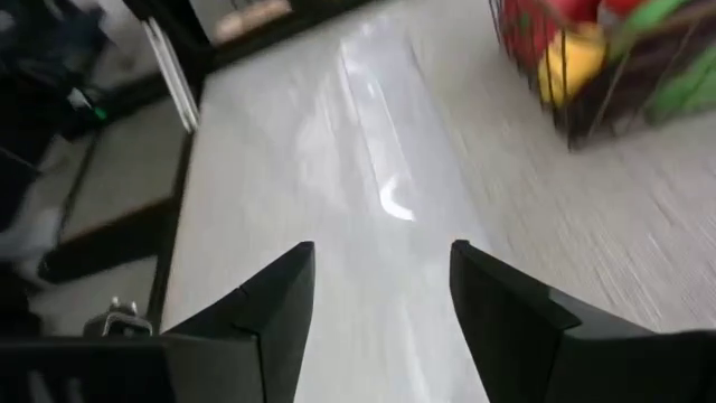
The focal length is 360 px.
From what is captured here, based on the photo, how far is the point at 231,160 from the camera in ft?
1.437

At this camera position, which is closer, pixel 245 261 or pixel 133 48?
pixel 245 261

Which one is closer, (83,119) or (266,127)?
(266,127)

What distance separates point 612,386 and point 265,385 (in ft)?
0.173

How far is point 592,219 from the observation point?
0.253m

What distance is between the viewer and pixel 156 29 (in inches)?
19.60

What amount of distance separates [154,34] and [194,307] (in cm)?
39.3

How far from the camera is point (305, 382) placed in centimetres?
26.2

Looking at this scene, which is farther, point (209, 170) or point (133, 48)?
point (133, 48)

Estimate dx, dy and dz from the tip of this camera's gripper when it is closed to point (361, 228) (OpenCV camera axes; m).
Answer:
(-0.005, 0.009, 0.210)

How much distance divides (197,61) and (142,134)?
0.145 meters

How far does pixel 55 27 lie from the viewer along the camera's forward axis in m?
2.347

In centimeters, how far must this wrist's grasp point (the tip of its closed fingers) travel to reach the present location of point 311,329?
19.8

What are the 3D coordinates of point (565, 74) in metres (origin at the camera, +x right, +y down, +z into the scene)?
(0.149, -0.087, 0.255)

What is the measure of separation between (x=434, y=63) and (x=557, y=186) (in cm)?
20.4

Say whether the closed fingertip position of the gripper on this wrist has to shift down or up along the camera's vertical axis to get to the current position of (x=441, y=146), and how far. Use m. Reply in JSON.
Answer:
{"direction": "up", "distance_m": 0.067}

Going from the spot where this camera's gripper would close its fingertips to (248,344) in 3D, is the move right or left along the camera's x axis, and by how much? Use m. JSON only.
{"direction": "left", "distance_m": 0.027}

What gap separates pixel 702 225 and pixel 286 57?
490 millimetres

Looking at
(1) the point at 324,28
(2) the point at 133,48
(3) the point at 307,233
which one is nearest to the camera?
(3) the point at 307,233

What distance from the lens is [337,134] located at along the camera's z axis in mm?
397

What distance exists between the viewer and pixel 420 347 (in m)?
0.248

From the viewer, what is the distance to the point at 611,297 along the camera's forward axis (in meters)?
0.224

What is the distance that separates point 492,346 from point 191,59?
592mm

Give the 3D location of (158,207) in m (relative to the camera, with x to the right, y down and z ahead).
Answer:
(-0.239, 0.012, 0.440)

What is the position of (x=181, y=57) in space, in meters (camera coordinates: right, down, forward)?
(-0.257, -0.208, 0.534)

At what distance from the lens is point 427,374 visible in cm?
23.7

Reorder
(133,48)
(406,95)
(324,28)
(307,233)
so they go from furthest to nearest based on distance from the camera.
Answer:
(133,48), (324,28), (406,95), (307,233)
